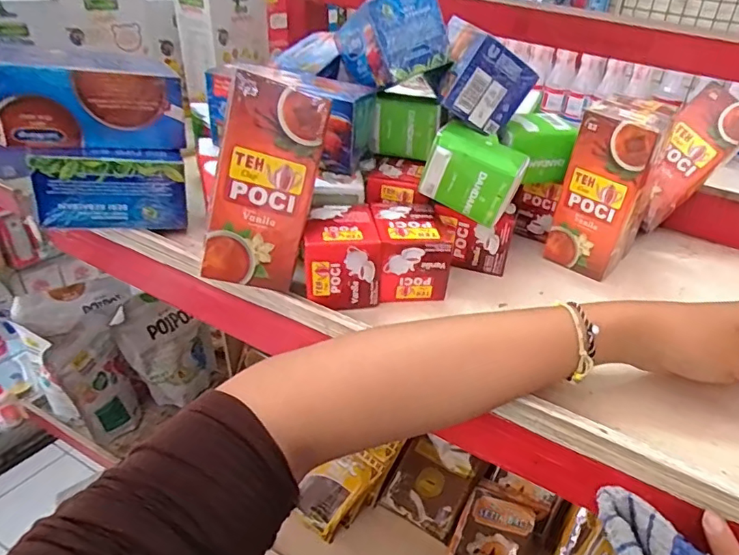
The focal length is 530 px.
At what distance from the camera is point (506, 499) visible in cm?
66.8

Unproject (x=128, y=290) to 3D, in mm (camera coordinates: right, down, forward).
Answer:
(-359, 24, 851)

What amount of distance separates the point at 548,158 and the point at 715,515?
0.304 metres

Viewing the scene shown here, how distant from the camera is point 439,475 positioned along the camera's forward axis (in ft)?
2.312

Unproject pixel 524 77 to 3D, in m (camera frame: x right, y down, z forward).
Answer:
(0.122, -0.155, 0.414)

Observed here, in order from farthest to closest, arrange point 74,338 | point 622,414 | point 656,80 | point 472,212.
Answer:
1. point 656,80
2. point 74,338
3. point 472,212
4. point 622,414

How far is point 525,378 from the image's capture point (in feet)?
0.997

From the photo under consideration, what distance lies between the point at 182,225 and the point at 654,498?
1.429 feet

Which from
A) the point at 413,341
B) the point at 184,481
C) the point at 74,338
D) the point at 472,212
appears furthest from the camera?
the point at 74,338

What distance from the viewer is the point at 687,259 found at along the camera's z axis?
514 millimetres

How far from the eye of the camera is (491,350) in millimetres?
294

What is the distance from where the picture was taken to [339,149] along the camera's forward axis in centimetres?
44.8

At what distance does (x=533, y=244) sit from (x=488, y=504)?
1.209 ft

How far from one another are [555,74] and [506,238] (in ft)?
1.932

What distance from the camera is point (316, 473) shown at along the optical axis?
698mm

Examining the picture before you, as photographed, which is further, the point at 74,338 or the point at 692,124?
the point at 74,338

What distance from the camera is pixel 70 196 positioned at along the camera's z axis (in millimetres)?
460

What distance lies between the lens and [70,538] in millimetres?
218

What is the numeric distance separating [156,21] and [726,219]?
725mm

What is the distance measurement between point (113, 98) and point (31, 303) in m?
0.501

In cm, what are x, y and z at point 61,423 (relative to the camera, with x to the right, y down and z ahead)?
(-47.3, 23.0, 87.0)

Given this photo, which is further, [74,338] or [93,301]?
[93,301]

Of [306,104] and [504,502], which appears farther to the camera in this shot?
[504,502]
